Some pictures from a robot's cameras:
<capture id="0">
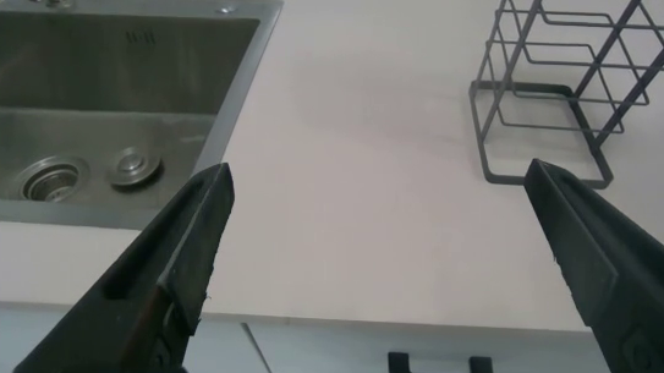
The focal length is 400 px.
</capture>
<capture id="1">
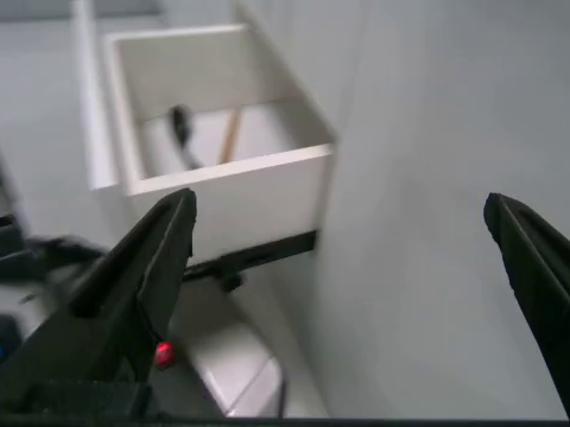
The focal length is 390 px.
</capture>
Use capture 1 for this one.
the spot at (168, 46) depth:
60cm
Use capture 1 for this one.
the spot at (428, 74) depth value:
25cm
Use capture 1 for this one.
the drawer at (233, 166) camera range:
40cm
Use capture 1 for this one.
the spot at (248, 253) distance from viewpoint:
47cm
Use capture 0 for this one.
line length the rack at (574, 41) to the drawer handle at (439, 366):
47cm
